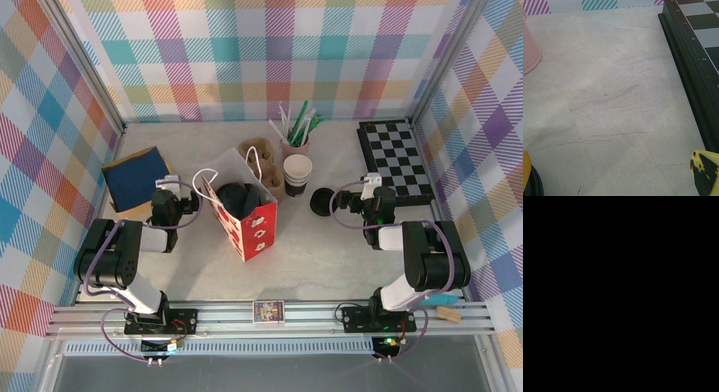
If I drew a straight line from pixel column 625, row 187 to pixel column 564, row 85, how long would it be in metres? 0.154 m
Which is closest to the camera between pixel column 543, row 48 and pixel column 625, row 187? pixel column 625, row 187
camera to pixel column 564, row 85 distance pls
In metres, please. 0.224 m
What's the depth to pixel column 597, row 47 in metres? 0.279 m
the depth at pixel column 555, row 133 in metres? 0.177 m
What's the depth of pixel column 635, row 162 in this frame in metres? 0.155 m
Please tell me the depth of pixel column 620, row 175 as seen from the camera. In metres, please. 0.148 m
How far do you reckon pixel column 635, row 162 is from pixel column 620, row 175 in metres? 0.018 m
